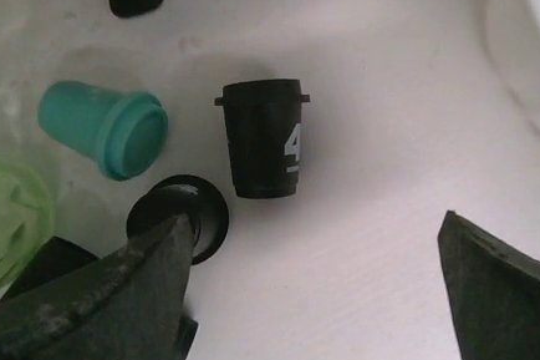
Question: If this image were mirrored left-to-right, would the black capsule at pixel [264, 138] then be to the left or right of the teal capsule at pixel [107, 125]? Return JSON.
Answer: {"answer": "left"}

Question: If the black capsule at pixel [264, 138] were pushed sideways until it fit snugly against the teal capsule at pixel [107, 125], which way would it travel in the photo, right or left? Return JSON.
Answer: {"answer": "left"}

